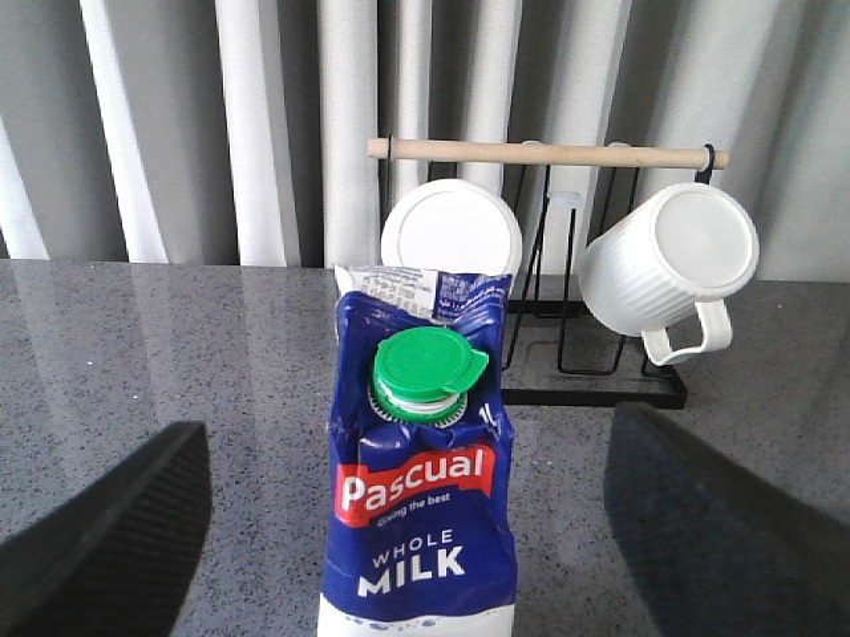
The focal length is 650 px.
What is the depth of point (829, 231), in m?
0.647
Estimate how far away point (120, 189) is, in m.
0.598
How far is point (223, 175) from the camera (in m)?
0.625
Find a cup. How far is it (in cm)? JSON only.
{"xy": [683, 252], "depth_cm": 39.0}
